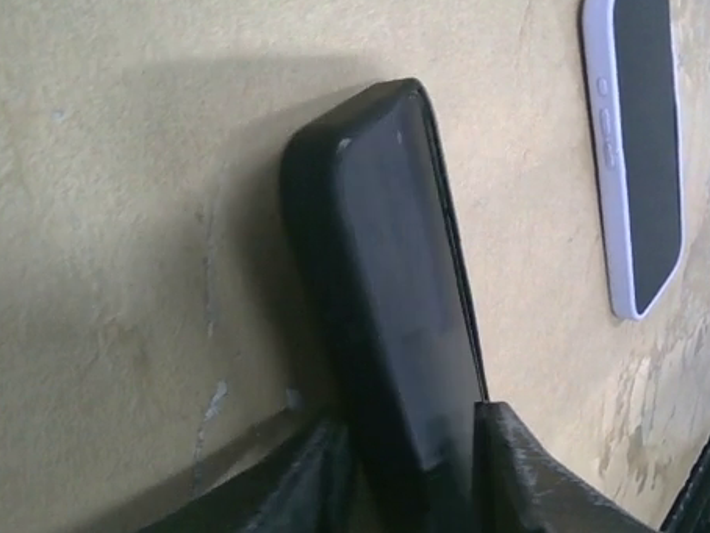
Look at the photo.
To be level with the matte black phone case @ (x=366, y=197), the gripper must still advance 0.025 meters.
